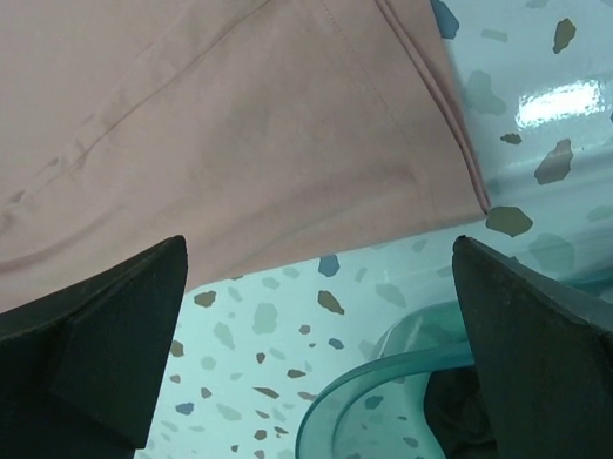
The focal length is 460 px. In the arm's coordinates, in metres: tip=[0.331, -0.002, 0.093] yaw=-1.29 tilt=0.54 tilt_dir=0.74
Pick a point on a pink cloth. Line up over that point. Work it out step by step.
Pink cloth: pixel (285, 127)
Going straight down, the gripper lands at: (366, 164)
Offset right in the picture ≈ -0.040 m
Offset up in the picture ≈ 0.016 m
Picture right, in the arm's axes = (cos(yaw), sin(yaw)) = (cos(-1.29), sin(-1.29)) = (0.277, -0.961)
Picture up, in the arm's axes = (-sin(yaw), cos(yaw)) = (0.961, 0.277)
Move = offset right × picture right + offset up × picture up = -0.040 × (0.277, -0.961) + 0.016 × (0.961, 0.277) = (0.004, 0.043) m
New position = tip + move = (0.331, -0.002) + (0.004, 0.043) = (0.335, 0.041) m
Length of the move = √(0.004² + 0.043²) = 0.043 m
Lined up already (within 0.02 m)? 0.043 ≥ 0.02, so no
